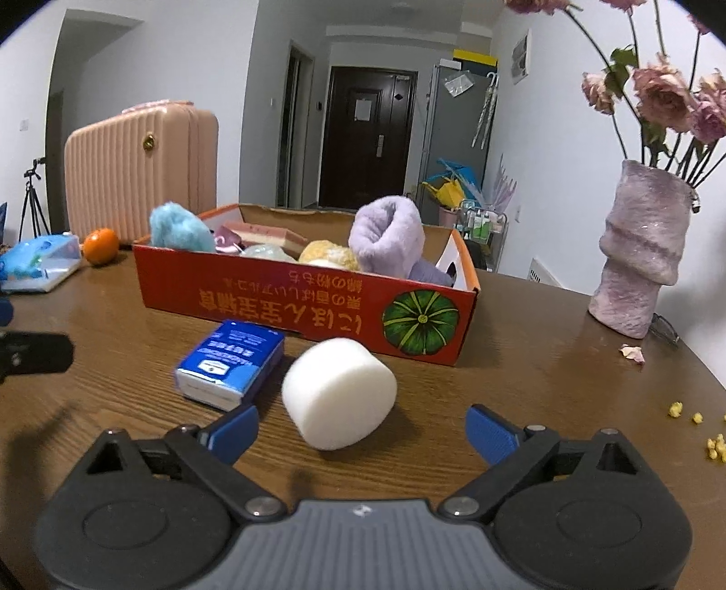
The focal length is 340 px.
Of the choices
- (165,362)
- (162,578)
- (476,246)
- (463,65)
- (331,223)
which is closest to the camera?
(162,578)

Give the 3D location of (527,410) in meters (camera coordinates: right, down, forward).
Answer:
(0.127, 0.064, 0.236)

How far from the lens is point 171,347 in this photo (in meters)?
0.256

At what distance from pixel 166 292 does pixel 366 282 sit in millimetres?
200

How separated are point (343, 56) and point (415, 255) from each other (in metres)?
4.792

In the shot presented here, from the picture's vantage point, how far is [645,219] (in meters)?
0.303

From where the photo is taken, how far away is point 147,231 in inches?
17.25

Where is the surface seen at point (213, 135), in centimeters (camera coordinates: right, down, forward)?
(-25.5, -32.7, 46.6)

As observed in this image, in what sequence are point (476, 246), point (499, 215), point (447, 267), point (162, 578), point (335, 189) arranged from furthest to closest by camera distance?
point (335, 189)
point (499, 215)
point (476, 246)
point (447, 267)
point (162, 578)

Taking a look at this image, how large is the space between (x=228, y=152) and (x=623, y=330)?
2841mm

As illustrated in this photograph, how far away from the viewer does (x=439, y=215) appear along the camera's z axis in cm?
260.3

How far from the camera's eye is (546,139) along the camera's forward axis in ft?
3.941

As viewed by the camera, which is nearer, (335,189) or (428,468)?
(428,468)

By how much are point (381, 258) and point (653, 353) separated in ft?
1.331

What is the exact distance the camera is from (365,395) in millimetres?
174

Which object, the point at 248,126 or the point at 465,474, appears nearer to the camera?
the point at 465,474

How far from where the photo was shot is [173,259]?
268 millimetres

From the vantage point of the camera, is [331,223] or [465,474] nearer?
[465,474]

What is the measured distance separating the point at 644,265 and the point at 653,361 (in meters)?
0.126

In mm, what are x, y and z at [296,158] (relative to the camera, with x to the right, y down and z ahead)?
(-773, -1954, 3496)

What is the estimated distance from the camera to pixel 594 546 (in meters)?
0.037

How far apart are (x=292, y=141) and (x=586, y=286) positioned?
3567 millimetres

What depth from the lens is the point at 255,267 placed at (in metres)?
0.258
